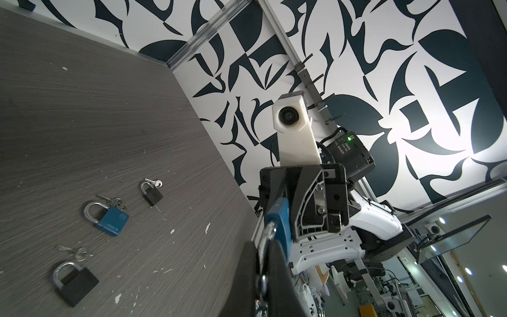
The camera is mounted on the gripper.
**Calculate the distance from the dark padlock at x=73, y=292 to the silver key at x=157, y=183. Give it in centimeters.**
21.5 cm.

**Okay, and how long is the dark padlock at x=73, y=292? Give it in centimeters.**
5.1 cm.

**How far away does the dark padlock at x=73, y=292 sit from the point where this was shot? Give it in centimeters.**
22.9 cm.

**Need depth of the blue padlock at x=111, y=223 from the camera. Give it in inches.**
11.7 in.

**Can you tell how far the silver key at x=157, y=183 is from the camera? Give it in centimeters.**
41.9 cm.

